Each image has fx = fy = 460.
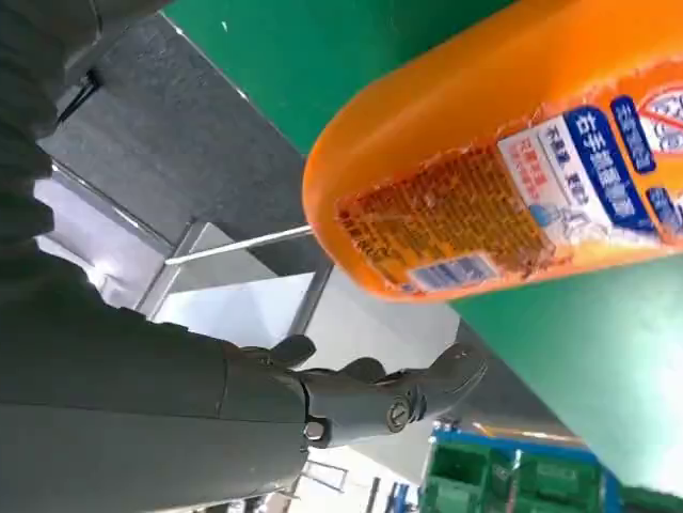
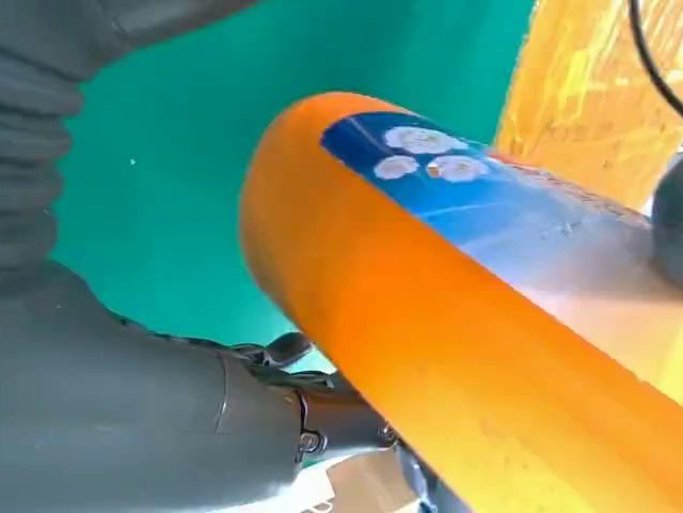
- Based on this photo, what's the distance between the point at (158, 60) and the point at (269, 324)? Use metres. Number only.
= 0.29
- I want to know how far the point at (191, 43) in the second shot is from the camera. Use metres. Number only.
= 0.29
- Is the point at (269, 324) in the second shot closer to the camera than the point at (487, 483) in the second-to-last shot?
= Yes
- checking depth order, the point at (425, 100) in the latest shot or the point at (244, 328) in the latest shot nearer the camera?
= point at (425, 100) in the latest shot
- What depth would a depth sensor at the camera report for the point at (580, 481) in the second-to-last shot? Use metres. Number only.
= 1.97
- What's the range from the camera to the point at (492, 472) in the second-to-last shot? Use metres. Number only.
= 2.28
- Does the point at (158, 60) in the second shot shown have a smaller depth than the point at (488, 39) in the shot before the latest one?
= No
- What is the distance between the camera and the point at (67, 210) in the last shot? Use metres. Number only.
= 0.33
